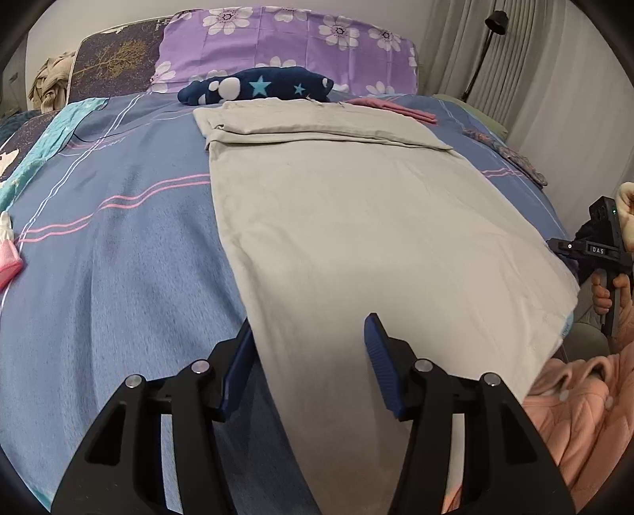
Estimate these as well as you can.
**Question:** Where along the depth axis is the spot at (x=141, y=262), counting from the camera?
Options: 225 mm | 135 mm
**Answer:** 135 mm

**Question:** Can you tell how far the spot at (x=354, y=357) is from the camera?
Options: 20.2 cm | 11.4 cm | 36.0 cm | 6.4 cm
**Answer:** 11.4 cm

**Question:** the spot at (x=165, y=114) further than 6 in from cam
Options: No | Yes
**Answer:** Yes

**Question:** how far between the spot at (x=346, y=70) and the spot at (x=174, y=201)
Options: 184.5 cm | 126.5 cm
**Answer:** 126.5 cm

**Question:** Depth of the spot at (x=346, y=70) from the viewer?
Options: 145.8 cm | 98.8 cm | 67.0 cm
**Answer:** 98.8 cm

